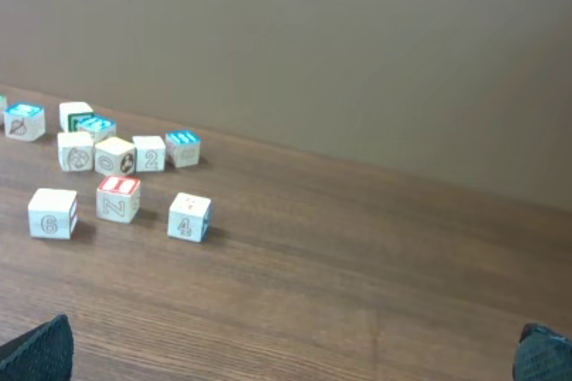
Query: Along the approach direction, how far is the cube near (51,206) past the fingertips?
A: 0.428 m
B: 0.739 m
C: 0.248 m
Result: C
Query: How big is the sideways gap from the hand to the cube near (51,206), and which way?
A: 0.195 m right
B: 0.195 m left
Result: B
